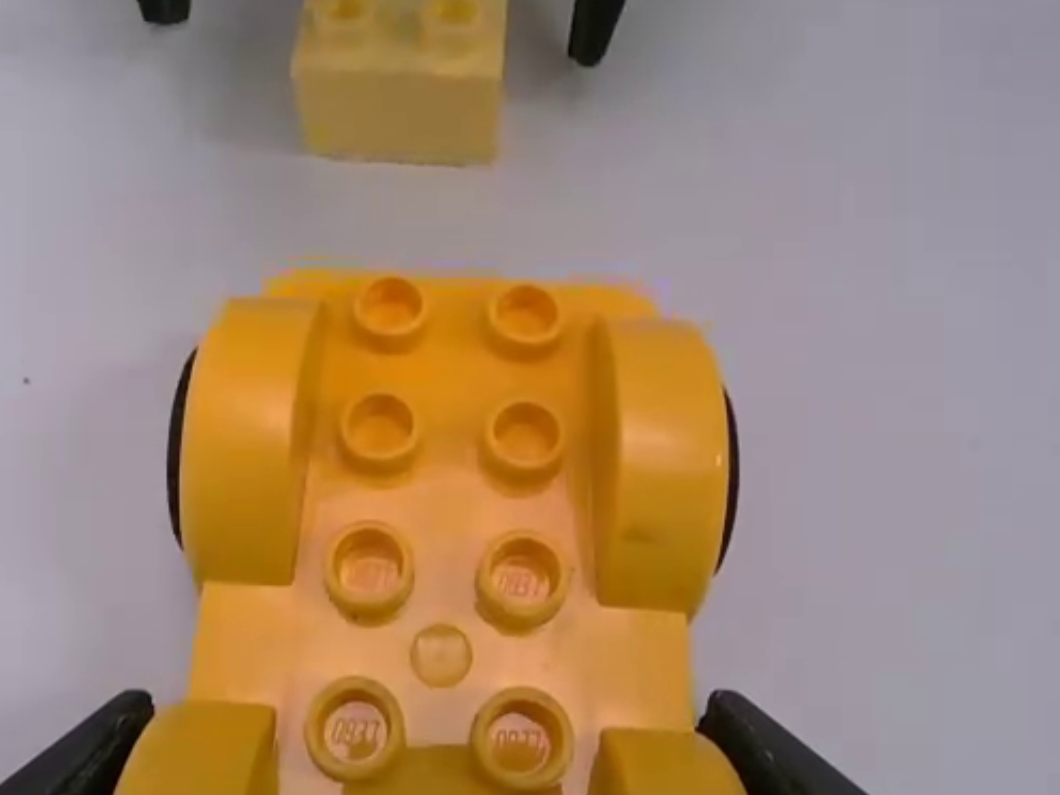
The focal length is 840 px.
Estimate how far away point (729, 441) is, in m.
0.091
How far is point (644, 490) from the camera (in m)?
0.082
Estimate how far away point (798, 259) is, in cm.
13.0
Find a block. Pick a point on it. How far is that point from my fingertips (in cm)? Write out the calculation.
Where the fingertips would meet: pixel (420, 742), depth: about 9.5 cm
Block: pixel (398, 101), depth: about 12.8 cm
Forward = object depth - fingertip depth = 12.8 - 9.5 = 3.3 cm
Right of the fingertips: about -0.3 cm
Down from the fingertips: about -8.6 cm
Distance = sqrt(forward^2 + right^2 + down^2) = sqrt(3.3^2 + (-0.3)^2 + (-8.6)^2) = 9.2 cm
